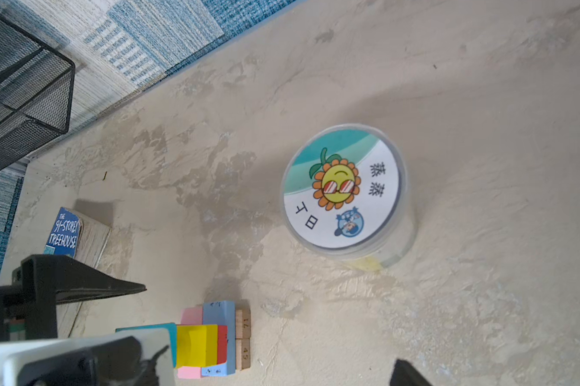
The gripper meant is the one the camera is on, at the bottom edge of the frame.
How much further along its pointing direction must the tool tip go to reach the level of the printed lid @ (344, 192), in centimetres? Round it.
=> Approx. 11 cm
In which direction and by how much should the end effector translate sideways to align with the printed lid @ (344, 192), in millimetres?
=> Right by 46 mm
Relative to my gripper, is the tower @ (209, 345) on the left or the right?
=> Left
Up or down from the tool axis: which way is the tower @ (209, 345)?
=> Down
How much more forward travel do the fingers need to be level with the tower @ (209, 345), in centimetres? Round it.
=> Approx. 11 cm
